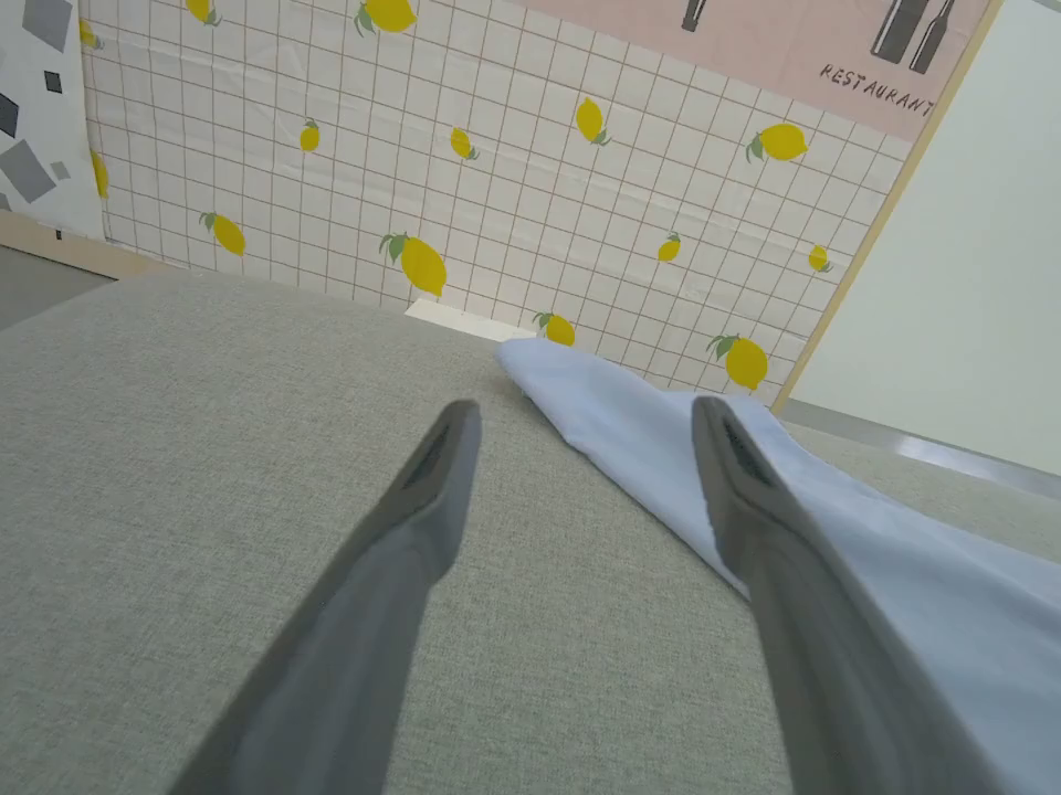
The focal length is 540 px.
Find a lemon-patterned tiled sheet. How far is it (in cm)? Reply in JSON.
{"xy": [386, 152], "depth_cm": 84.8}
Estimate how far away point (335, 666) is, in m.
0.061
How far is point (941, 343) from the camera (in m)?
1.103
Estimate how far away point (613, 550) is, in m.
0.272
